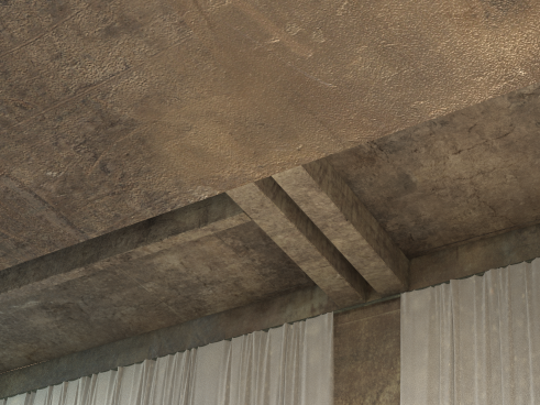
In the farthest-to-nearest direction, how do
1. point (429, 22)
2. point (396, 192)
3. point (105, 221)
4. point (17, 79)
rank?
point (396, 192), point (105, 221), point (17, 79), point (429, 22)

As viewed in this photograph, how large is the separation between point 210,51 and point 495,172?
935cm

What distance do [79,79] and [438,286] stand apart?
10.1m

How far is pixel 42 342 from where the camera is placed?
1682 centimetres

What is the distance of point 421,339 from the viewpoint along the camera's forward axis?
1294cm

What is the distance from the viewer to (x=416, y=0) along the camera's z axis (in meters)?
3.40

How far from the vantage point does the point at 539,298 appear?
12.3 metres

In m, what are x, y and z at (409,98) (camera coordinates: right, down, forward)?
(0.53, -0.38, 3.75)

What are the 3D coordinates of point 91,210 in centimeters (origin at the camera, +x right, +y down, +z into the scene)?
(-80, 4, 444)

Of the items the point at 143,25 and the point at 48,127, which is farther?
the point at 48,127

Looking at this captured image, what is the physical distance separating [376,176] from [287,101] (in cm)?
899

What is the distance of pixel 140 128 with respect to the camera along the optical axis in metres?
3.99

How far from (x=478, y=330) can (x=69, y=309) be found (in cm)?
690

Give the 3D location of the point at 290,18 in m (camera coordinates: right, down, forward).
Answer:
(0.07, -0.62, 3.50)

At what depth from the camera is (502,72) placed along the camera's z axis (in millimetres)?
3613

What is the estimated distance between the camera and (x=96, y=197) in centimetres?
436

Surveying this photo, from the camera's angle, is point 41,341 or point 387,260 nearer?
point 387,260

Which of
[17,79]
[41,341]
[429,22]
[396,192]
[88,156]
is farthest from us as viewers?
[41,341]

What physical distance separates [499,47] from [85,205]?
194 centimetres

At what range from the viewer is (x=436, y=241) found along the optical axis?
13712 mm

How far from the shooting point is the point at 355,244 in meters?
13.0

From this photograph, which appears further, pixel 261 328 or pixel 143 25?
pixel 261 328

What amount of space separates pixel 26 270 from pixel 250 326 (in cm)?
346
